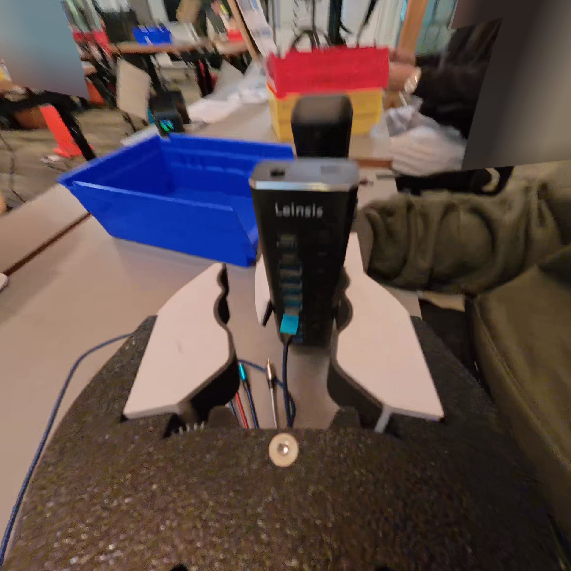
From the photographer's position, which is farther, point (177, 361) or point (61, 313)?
point (61, 313)

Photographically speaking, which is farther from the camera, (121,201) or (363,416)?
(121,201)

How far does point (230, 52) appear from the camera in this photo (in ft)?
10.27

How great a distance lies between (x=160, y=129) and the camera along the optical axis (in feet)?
2.31

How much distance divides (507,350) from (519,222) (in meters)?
0.15

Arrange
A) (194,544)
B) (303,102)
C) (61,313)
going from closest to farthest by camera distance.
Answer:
(194,544)
(303,102)
(61,313)

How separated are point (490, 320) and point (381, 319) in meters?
0.24

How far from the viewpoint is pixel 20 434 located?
0.22 m

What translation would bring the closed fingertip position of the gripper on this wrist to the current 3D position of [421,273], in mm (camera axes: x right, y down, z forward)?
(169, -5, 153)

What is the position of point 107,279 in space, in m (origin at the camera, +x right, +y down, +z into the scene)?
(-0.258, -0.008, 0.347)

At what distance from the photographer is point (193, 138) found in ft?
1.46

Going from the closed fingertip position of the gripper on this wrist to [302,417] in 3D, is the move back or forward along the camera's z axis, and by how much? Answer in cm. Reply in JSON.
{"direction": "forward", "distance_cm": 7.7}

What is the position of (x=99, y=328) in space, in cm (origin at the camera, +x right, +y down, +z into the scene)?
(-22.7, 5.2, 29.1)

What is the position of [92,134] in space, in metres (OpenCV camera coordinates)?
(-2.528, -1.985, 3.145)

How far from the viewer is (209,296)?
0.10 meters

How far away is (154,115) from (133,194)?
56.5 cm

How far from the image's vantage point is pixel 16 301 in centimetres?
32.4

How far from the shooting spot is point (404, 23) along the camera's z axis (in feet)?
8.62

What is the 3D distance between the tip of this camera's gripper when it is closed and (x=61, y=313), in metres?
0.34

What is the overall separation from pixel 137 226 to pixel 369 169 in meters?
0.50

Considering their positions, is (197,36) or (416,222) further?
(197,36)

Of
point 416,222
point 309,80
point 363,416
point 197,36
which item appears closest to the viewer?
point 363,416

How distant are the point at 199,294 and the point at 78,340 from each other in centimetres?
28.1

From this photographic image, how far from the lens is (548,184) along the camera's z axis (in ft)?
0.86

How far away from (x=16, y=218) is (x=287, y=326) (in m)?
0.61

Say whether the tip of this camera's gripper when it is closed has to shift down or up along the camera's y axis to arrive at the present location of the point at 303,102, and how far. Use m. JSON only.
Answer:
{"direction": "up", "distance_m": 0.122}

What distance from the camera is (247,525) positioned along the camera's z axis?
4.0 centimetres
